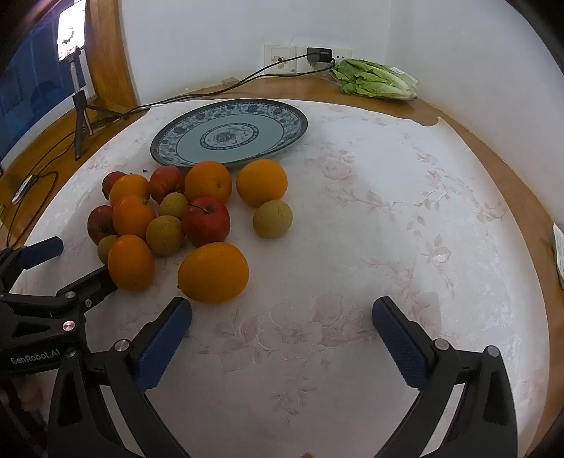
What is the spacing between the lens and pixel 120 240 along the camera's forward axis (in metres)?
0.11

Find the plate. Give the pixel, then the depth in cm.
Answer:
(228, 131), 22.6 cm

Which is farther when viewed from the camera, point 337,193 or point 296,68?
point 296,68

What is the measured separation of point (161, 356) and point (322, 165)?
0.615 feet

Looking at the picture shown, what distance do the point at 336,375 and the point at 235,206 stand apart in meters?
0.13

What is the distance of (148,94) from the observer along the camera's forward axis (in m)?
0.37

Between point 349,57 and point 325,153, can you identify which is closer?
point 325,153

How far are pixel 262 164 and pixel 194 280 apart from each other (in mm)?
89

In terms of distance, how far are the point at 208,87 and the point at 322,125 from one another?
0.37 m

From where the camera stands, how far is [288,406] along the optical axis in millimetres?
81

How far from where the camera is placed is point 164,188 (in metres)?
0.14

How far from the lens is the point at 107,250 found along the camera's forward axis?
110 millimetres

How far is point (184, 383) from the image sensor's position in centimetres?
8.5

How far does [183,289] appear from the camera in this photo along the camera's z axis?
0.10 metres

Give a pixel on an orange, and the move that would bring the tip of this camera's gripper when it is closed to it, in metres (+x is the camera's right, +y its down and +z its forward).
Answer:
(212, 272), offset (-0.034, -0.020, -0.031)

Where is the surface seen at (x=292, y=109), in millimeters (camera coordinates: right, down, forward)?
(12, -156, 235)

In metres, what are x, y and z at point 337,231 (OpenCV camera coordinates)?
(0.038, -0.003, 0.145)

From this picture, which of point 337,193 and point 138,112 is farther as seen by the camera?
point 138,112

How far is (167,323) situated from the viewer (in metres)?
0.08
